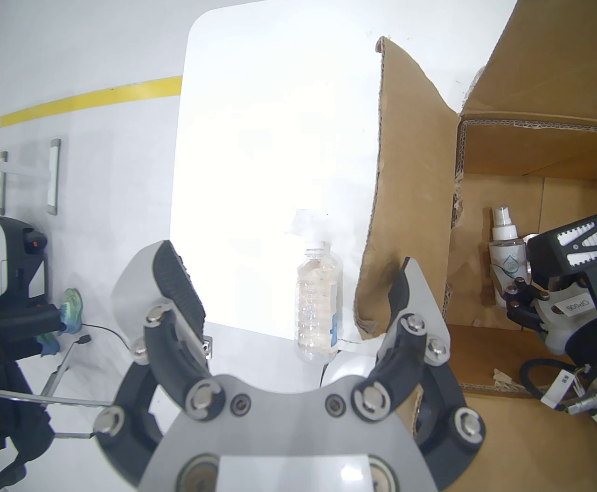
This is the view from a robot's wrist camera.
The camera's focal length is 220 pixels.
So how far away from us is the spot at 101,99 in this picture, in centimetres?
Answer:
around 121.3 centimetres
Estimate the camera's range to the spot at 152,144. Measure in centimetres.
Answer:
around 113.7 centimetres
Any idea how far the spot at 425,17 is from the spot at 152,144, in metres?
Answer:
around 1.263 metres
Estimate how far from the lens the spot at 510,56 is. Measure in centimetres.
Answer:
around 12.8 centimetres
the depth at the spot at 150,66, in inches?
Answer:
around 44.3 inches
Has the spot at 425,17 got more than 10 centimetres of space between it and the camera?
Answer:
yes
